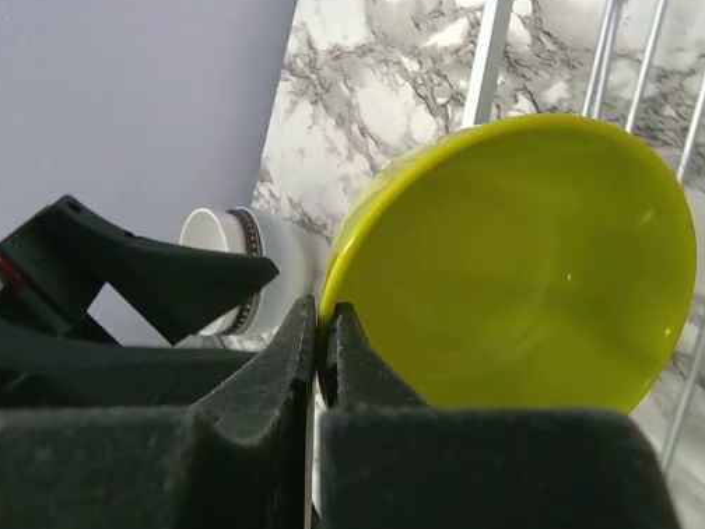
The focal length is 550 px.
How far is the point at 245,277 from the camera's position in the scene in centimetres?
29.8

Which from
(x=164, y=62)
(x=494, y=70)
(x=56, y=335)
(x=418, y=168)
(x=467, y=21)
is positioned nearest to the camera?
(x=418, y=168)

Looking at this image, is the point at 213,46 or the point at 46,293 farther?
the point at 213,46

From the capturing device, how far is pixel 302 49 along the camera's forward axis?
536 mm

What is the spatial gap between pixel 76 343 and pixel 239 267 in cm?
10.5

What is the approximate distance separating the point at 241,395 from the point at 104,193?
1.887 feet

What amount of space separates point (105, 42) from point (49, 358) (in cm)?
43.7

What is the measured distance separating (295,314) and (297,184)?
1.389ft

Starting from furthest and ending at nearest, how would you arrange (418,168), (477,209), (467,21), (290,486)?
(467,21) > (477,209) > (418,168) > (290,486)

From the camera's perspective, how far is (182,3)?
0.54m

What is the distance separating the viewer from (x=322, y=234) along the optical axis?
0.50 m

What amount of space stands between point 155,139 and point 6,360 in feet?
1.48

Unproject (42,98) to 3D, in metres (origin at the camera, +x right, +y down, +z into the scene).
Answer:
(-0.301, -0.161, 0.521)

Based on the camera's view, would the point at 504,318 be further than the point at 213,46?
No

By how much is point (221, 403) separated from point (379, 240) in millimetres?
99

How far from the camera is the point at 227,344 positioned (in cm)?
66.8

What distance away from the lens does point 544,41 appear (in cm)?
30.2

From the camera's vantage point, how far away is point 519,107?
1.041 ft

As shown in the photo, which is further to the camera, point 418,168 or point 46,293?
point 46,293

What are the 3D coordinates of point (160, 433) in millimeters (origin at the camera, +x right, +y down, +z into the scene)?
(-12, 10, 34)

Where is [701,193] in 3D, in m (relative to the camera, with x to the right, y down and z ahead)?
(0.153, -0.031, 0.236)

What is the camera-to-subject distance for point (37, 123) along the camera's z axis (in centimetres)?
52.9

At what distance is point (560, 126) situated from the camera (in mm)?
140
